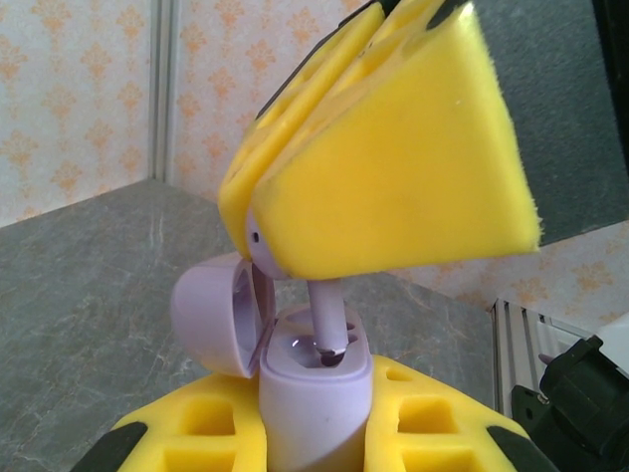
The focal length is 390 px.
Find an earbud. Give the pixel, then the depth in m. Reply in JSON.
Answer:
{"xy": [324, 319], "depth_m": 0.067}

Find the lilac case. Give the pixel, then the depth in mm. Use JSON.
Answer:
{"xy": [314, 395], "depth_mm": 60}

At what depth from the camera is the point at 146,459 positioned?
53mm

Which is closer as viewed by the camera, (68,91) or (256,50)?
(68,91)

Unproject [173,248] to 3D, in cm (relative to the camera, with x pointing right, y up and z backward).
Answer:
(-22.0, -1.9, -60.7)

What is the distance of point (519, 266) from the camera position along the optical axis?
2.147ft

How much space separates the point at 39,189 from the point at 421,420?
28.70 inches

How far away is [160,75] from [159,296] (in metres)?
0.466

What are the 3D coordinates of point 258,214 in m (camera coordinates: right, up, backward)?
(-0.008, 0.003, -0.057)

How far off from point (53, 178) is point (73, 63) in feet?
0.614

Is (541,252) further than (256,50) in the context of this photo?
No

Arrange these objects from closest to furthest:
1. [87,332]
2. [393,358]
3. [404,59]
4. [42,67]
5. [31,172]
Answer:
[404,59]
[87,332]
[393,358]
[42,67]
[31,172]

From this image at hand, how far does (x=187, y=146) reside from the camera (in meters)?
0.816

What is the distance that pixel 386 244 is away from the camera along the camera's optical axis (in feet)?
0.181

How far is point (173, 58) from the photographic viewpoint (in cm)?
73.9

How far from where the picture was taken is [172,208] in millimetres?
718

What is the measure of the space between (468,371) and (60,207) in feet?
2.254

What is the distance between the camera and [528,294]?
2.182ft

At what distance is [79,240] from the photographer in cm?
57.2
